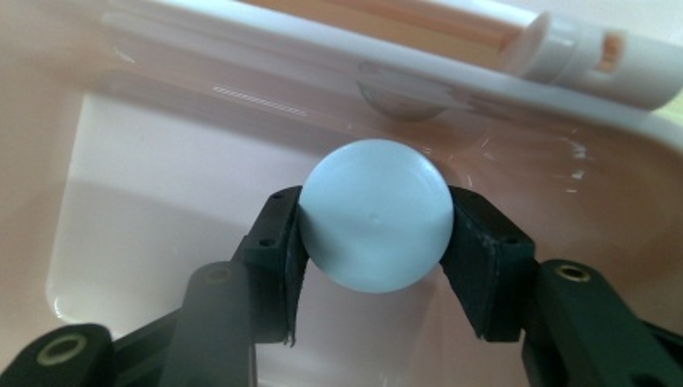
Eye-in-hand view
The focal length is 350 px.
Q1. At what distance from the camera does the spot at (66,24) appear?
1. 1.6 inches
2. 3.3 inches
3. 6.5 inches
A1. 3. 6.5 inches

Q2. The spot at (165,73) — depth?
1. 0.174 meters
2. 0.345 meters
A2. 1. 0.174 meters

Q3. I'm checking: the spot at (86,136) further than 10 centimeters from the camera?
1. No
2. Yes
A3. 2. Yes

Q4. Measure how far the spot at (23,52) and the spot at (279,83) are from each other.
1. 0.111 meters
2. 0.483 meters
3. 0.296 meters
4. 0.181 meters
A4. 1. 0.111 meters

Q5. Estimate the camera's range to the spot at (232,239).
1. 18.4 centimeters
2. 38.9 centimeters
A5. 1. 18.4 centimeters

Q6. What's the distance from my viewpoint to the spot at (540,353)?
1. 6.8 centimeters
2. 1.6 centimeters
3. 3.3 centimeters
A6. 1. 6.8 centimeters

